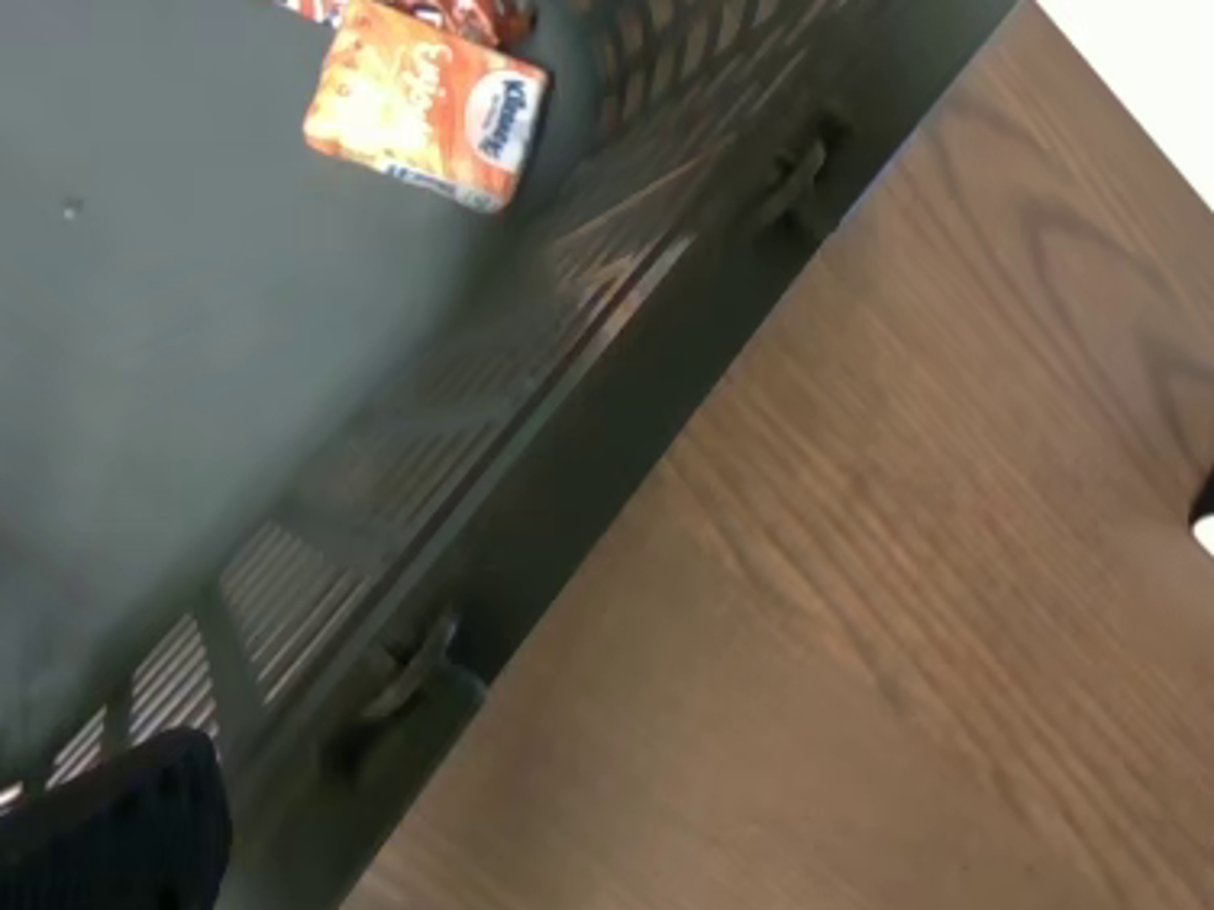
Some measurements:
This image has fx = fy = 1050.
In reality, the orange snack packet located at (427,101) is 7.3 cm wide.
